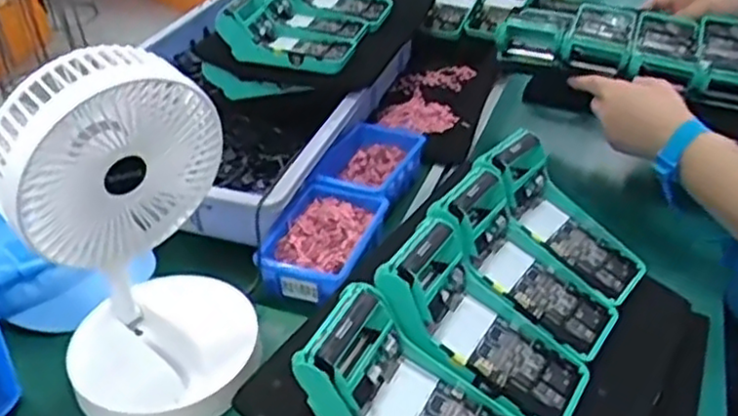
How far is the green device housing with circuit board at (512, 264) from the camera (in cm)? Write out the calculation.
Edge pixels: (451, 187), (596, 354)
True span ≈ 18.1 cm
Apparent span = sqrt((596 - 451)^2 + (354 - 187)^2) = 221 px
Focal length ≈ 710 px
Depth = focal length * true span / apparent span = 710 * 18.1 / 221 = 58.1 cm
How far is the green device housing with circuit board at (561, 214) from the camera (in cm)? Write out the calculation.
Edge pixels: (497, 144), (627, 297)
True span ≈ 17.6 cm
Apparent span = sqrt((627 - 497)^2 + (297 - 144)^2) = 201 px
Depth = focal length * true span / apparent span = 710 * 17.6 / 201 = 62.2 cm
